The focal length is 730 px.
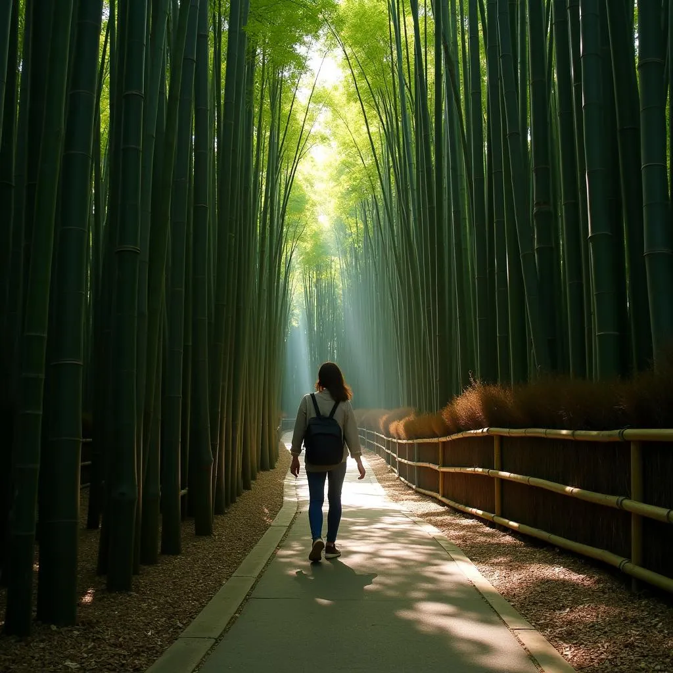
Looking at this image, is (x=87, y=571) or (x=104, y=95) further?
(x=104, y=95)

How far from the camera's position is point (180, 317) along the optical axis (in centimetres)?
384

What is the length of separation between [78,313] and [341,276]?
59.8 ft

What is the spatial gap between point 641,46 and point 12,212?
2802mm

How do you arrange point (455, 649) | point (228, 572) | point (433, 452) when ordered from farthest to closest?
point (433, 452) > point (228, 572) > point (455, 649)

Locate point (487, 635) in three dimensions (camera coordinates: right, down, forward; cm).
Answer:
(47, 93, 227)

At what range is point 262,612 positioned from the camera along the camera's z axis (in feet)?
8.38

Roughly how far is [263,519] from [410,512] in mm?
1330

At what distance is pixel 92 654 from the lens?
2051 mm

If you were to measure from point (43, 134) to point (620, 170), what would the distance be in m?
2.62

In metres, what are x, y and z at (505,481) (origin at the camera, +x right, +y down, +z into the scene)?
(1.04, 0.89, 4.49)

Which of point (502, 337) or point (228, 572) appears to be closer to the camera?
point (228, 572)

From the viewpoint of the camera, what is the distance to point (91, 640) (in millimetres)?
2166

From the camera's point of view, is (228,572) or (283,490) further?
(283,490)

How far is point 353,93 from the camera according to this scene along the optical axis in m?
9.59

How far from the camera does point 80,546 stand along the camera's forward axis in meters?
3.91

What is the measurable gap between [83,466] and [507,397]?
4.12m

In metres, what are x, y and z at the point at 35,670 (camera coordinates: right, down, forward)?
(-0.78, 0.86, 1.88)

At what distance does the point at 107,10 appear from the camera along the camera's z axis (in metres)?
6.96

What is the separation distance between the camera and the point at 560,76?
4.13 meters

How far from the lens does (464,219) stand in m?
6.96

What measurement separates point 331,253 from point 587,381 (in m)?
18.5

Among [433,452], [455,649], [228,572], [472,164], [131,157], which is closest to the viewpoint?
[455,649]
